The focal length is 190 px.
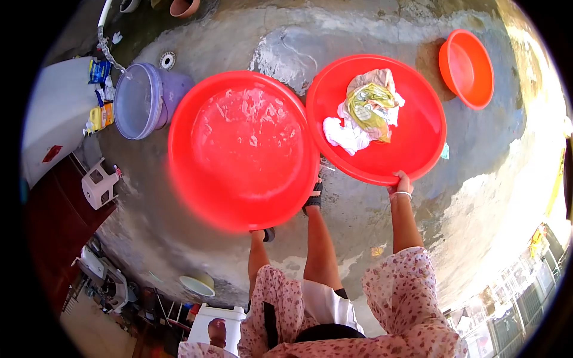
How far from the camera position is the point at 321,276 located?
51.0 centimetres

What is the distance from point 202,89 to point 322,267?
2.674ft

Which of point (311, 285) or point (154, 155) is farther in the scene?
point (154, 155)

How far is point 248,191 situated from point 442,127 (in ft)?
3.054

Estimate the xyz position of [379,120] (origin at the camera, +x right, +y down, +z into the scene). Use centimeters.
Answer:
(28.8, -21.3, 59.9)

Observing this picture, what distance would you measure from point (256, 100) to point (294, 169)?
363 millimetres

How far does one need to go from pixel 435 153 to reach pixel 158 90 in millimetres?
973

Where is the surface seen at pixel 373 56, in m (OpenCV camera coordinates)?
(0.274, -0.453, 0.533)

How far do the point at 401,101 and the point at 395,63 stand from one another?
0.612 ft

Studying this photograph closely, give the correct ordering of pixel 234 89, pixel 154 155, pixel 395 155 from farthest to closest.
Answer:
pixel 154 155
pixel 234 89
pixel 395 155

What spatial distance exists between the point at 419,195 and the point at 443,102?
58.2cm

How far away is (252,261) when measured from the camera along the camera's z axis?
0.789m

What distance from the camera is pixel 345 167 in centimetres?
51.9

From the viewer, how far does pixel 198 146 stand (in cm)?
81.0

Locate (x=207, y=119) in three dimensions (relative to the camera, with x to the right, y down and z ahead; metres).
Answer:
(-0.421, -0.273, 0.741)

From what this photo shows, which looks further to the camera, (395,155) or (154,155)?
(154,155)

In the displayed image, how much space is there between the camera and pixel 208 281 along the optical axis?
1361 mm

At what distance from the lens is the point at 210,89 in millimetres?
643

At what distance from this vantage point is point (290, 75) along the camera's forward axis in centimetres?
71.6

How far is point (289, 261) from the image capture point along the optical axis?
1.300 metres

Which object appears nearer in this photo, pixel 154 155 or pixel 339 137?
pixel 339 137

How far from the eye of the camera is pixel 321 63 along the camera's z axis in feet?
2.252

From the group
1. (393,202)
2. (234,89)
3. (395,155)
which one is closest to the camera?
(393,202)
